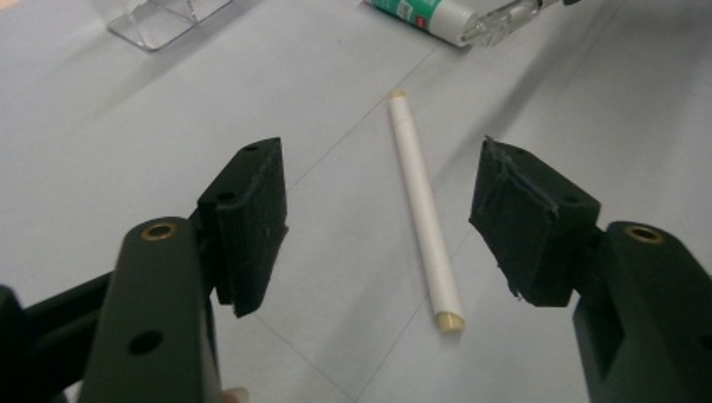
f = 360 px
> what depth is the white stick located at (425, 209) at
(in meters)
about 0.189 m
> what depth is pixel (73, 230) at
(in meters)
about 0.186 m
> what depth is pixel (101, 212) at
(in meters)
about 0.192 m
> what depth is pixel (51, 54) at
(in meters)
about 0.260 m
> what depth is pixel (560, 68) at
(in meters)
about 0.257 m
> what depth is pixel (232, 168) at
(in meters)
about 0.091 m
